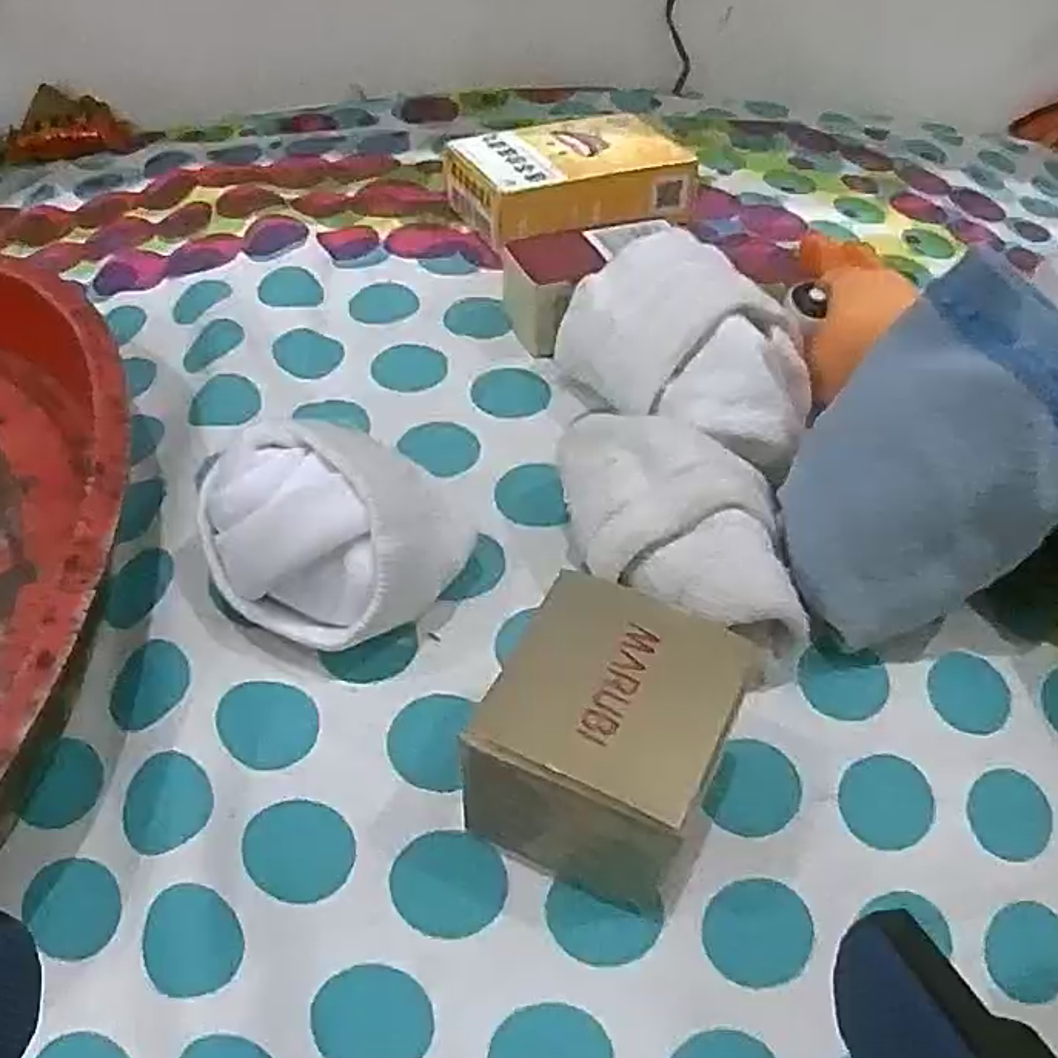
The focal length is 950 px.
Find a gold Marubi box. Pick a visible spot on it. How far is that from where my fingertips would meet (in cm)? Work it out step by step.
Where the fingertips would meet: at (435, 889), depth ≈ 13.1 cm
Gold Marubi box: at (604, 739), depth ≈ 16.6 cm
Ahead = object depth - fingertip depth = 16.6 - 13.1 = 3.5 cm
Right of the fingertips ≈ 3.0 cm
Down from the fingertips ≈ -1.8 cm
Total distance = sqrt(ahead^2 + right^2 + down^2) = sqrt(3.5^2 + 3.0^2 + (-1.8)^2) = 4.9 cm
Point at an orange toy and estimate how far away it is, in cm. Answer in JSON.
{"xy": [858, 301], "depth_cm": 23.9}
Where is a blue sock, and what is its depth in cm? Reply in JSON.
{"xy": [966, 462], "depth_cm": 18.5}
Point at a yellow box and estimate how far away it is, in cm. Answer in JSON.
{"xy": [573, 177], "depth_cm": 31.3}
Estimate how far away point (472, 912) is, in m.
0.194
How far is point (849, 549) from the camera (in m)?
0.206
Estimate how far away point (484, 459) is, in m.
0.271
